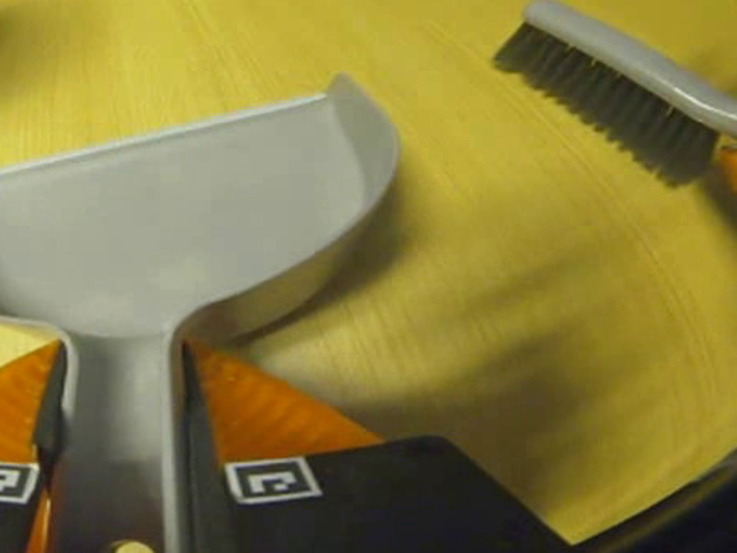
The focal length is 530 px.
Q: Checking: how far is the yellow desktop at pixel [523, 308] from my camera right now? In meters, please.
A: 0.193 metres
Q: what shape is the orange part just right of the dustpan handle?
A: It's roughly triangular, like a wedge.
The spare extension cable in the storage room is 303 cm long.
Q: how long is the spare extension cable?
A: The spare extension cable is 303 cm long.
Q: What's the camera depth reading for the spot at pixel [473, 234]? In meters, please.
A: 0.209 metres
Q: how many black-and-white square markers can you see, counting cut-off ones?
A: Two markers
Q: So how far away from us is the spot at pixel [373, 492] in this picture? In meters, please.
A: 0.083 metres
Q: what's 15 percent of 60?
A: It's 9
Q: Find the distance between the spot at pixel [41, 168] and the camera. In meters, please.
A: 0.196 metres
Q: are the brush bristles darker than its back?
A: Yes, the bristles are darker than the back of the brush.
